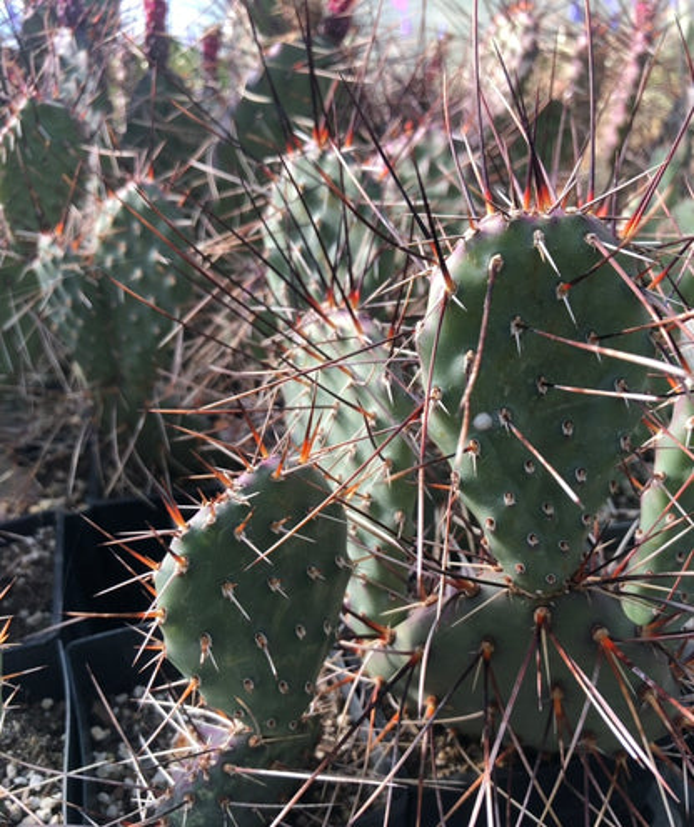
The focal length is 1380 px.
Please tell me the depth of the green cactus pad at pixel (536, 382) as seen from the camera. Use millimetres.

278 millimetres

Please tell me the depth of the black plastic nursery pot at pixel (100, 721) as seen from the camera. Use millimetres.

395 millimetres

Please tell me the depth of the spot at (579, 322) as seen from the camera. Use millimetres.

275 millimetres

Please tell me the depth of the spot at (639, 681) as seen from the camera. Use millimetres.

321 millimetres

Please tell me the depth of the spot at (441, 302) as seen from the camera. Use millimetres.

274 millimetres

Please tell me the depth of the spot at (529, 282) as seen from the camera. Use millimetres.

272 millimetres

